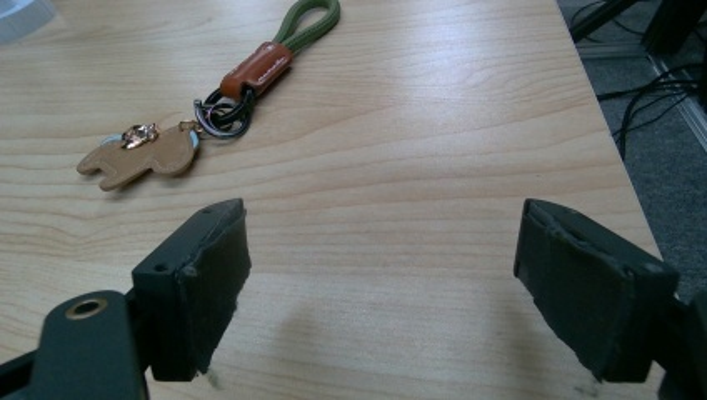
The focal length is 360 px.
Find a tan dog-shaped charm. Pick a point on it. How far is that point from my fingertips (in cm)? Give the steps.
Where the fingertips would meet: at (381, 220), depth ≈ 11.2 cm
Tan dog-shaped charm: at (135, 152), depth ≈ 16.5 cm
Forward = object depth - fingertip depth = 16.5 - 11.2 = 5.3 cm
Right of the fingertips ≈ -10.8 cm
Down from the fingertips ≈ -2.8 cm
Straight-line distance = √(forward² + right² + down²) = √(5.3² + (-10.8)² + (-2.8)²) = 12.4 cm
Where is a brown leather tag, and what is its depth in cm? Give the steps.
Pixel: (265, 64)
Edge pixels: (228, 96), (286, 47)
Size in the image = √((286 - 228)² + (96 - 47)²) = 76 px
True size ≈ 4.0 cm
Depth = focal length × true size / size in the image = 360 × 4.0 / 76 = 18.9 cm
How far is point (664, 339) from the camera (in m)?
0.061
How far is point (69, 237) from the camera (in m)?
0.146
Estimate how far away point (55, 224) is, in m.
0.152
